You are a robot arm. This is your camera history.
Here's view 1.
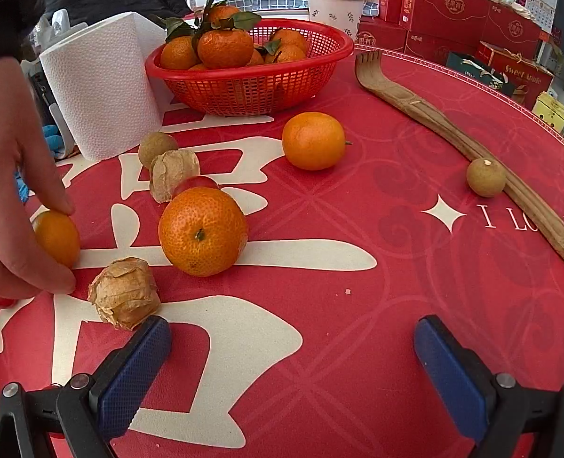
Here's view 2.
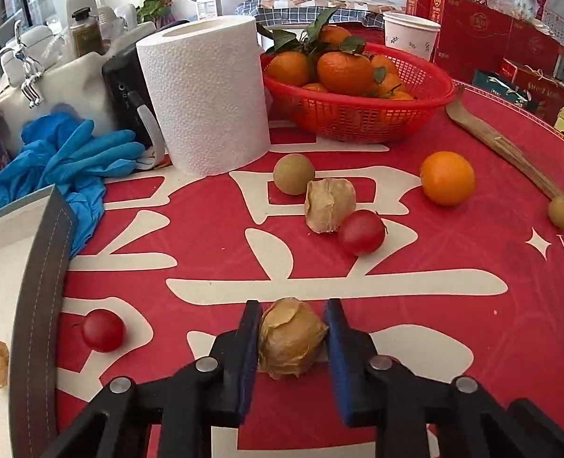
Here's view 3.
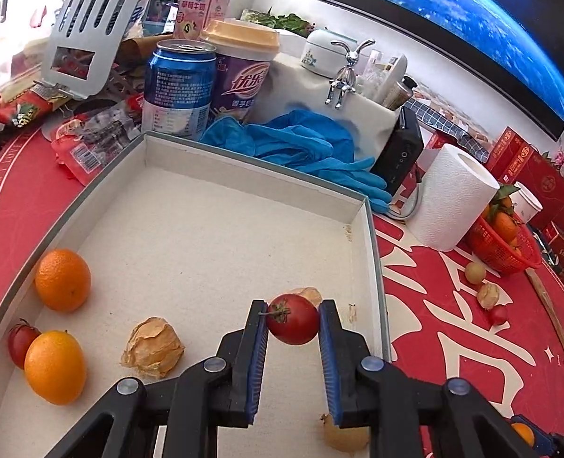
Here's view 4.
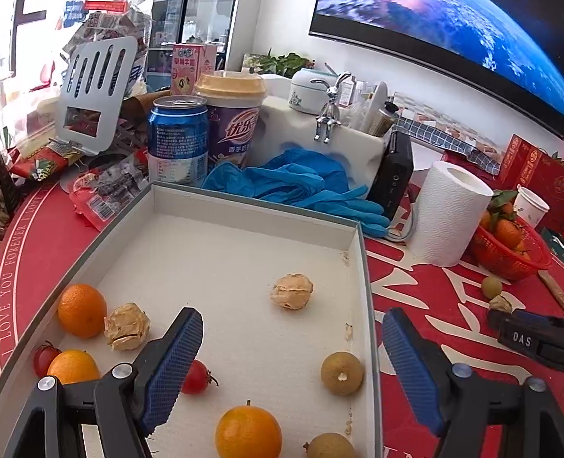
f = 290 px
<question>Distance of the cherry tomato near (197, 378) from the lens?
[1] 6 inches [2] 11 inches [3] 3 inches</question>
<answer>[1] 6 inches</answer>
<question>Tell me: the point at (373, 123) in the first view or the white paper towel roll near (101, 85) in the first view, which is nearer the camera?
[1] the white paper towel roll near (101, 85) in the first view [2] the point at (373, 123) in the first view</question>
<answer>[1] the white paper towel roll near (101, 85) in the first view</answer>
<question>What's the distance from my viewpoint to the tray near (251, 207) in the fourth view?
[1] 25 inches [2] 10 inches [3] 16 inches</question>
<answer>[2] 10 inches</answer>
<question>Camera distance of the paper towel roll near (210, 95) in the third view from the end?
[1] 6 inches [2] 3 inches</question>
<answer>[1] 6 inches</answer>
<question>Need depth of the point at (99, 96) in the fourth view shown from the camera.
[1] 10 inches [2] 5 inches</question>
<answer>[1] 10 inches</answer>
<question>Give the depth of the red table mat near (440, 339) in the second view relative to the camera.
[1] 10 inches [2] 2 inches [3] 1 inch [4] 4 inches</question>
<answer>[4] 4 inches</answer>
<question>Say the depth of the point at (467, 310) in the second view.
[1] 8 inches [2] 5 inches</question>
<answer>[2] 5 inches</answer>
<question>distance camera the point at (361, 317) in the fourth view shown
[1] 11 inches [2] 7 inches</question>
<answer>[2] 7 inches</answer>
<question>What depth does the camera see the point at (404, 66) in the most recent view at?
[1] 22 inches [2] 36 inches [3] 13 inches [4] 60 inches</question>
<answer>[4] 60 inches</answer>
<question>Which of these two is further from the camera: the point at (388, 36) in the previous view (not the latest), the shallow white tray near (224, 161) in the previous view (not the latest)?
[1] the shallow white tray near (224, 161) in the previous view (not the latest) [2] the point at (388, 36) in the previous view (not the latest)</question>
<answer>[2] the point at (388, 36) in the previous view (not the latest)</answer>
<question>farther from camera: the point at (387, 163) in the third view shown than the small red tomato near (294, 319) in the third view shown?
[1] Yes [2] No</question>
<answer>[1] Yes</answer>
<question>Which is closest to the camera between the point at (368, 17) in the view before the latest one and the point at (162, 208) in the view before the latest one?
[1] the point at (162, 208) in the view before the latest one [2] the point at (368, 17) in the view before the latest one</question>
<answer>[1] the point at (162, 208) in the view before the latest one</answer>
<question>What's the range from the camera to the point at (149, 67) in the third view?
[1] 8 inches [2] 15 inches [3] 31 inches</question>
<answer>[1] 8 inches</answer>
